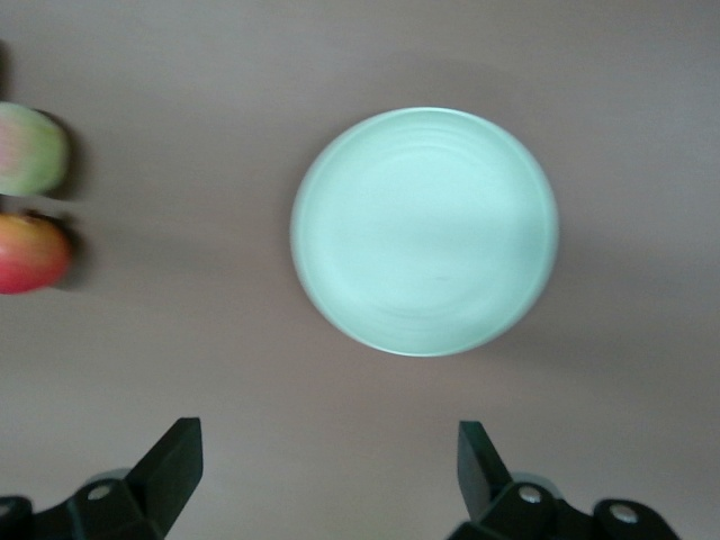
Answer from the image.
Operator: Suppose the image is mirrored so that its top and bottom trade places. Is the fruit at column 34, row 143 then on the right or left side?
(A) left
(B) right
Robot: (A) left
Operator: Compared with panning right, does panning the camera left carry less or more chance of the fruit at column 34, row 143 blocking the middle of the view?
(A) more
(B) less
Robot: (A) more
